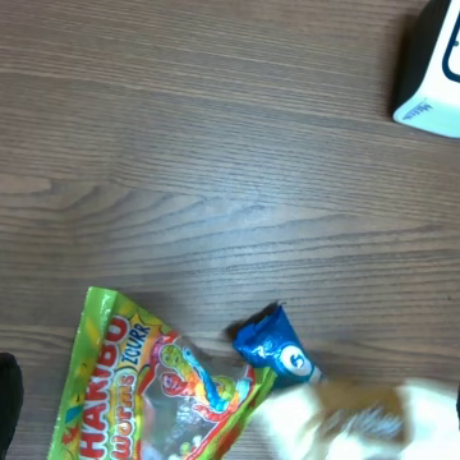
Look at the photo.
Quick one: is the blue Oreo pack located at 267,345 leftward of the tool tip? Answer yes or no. no
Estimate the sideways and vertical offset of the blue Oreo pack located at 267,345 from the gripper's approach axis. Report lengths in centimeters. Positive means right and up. (2.8, -16.9)
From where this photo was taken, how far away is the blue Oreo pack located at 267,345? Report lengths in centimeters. 35.1
